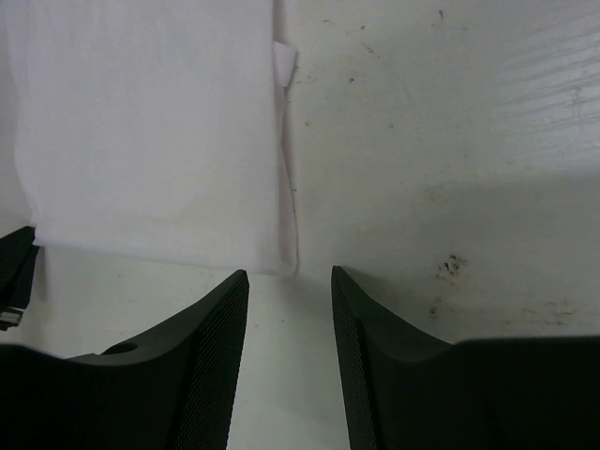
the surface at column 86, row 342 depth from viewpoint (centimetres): 32.9
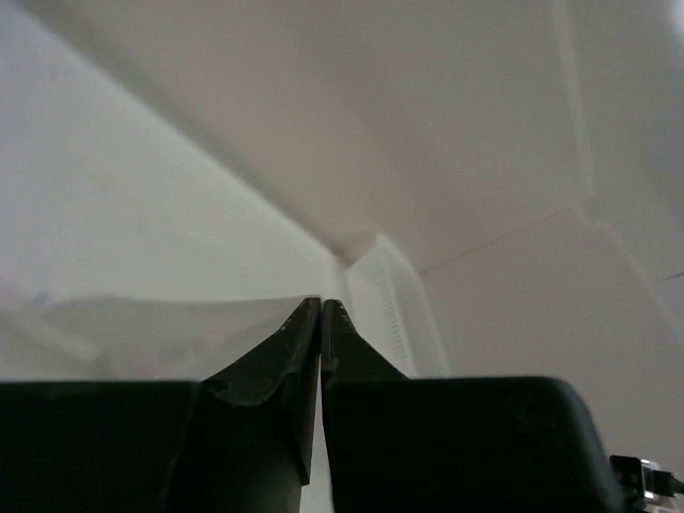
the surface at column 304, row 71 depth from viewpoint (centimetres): 59.9
